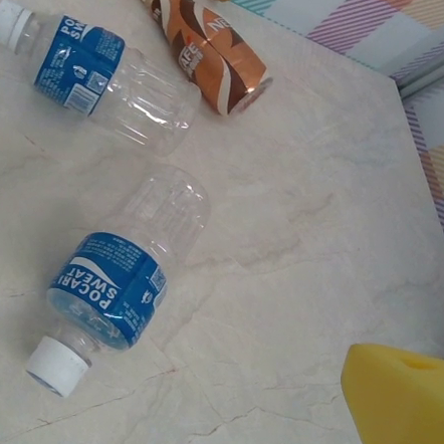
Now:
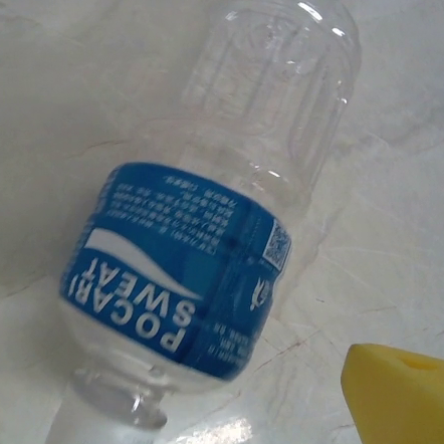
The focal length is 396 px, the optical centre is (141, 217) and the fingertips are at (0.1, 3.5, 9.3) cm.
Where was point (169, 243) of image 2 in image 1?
[110, 264]
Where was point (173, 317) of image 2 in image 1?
[106, 294]
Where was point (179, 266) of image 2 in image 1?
[113, 274]
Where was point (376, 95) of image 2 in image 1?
[236, 237]
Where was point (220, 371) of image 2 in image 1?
[123, 326]
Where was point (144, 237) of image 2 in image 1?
[99, 260]
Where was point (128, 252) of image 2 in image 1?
[91, 265]
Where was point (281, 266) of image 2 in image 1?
[159, 289]
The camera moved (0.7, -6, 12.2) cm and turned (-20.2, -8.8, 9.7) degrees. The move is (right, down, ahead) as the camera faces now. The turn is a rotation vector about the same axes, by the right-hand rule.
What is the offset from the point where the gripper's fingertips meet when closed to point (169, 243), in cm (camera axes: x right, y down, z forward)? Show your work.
Same point in image 1: (110, 264)
Lens distortion: small
With the camera's turn undone = (110, 264) rotated by (20.2, 8.8, -9.7) degrees = (168, 122)
Shift in y = 122 - 243 = -121 px
Pixels from centre = 122 - 217 = -95 px
Depth = (focal length · move down - pixels from centre · move ahead) / shift = (396 · (-6) - (-95) · 12.2) / (-121) = (-2376 - (-1159)) / (-121) = -1217 / (-121) = 10.1 cm
Right of the camera = (x - centre x) · depth / focal length = (169 - 141) · 10.1 / 396 = 0.7 cm
Down from the camera = (y - centre y) · depth / focal length = (243 - 217) · 10.1 / 396 = 0.7 cm
From the fingertips = (right, down, depth) - fingertips = (0.7, 0.7, 10.1) - (0.1, 3.5, 9.3) = (0.6, -2.8, 0.8) cm
Is that point where the fingertips would close? no
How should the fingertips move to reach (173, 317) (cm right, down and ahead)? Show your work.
Same point in image 1: (106, 294)
Lens distortion: small
With the camera's turn undone = (106, 294) rotated by (20.2, 8.8, -9.7) degrees = (169, 153)
Shift in y = 153 - 317 = -164 px
Pixels from centre = 153 - 217 = -64 px
Depth = (focal length · move down - pixels from centre · move ahead) / shift = (396 · (-6) - (-64) · 12.2) / (-164) = (-2376 - (-780.8)) / (-164) = -1595.2 / (-164) = 9.7 cm
Right of the camera = (x - centre x) · depth / focal length = (173 - 141) · 9.7 / 396 = 0.8 cm
Down from the camera = (y - centre y) · depth / focal length = (317 - 217) · 9.7 / 396 = 2.4 cm
From the fingertips = (right, down, depth) - fingertips = (0.8, 2.4, 9.7) - (0.1, 3.5, 9.3) = (0.7, -1.1, 0.4) cm
Is that point where the fingertips would close? maybe
